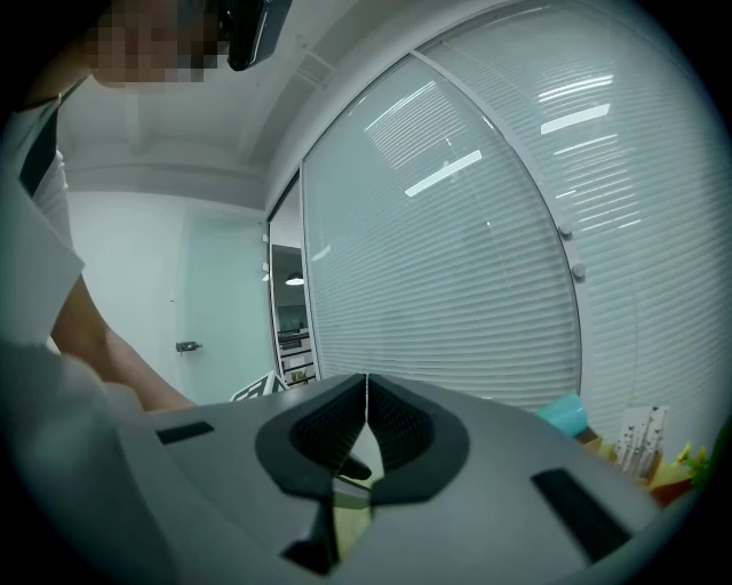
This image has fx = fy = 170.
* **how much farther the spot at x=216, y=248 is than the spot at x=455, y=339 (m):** 0.770
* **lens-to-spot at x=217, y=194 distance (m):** 1.287
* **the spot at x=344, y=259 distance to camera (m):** 0.731
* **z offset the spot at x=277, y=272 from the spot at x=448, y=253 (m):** 2.506
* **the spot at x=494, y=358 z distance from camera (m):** 0.367
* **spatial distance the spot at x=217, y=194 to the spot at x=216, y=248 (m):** 0.635
